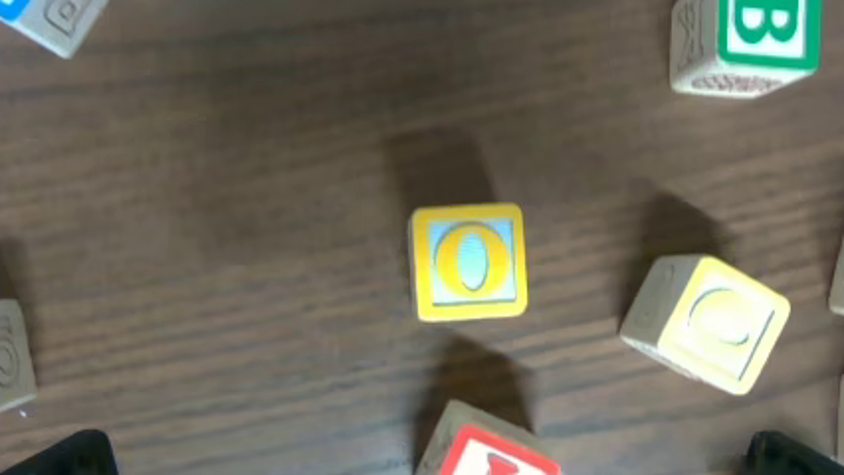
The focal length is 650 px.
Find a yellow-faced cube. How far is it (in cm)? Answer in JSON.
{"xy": [468, 270], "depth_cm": 17.0}
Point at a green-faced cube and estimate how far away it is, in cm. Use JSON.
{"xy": [749, 10], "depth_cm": 17.9}
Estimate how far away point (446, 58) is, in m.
0.203
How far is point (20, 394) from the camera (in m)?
0.183
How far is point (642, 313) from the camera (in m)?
0.193
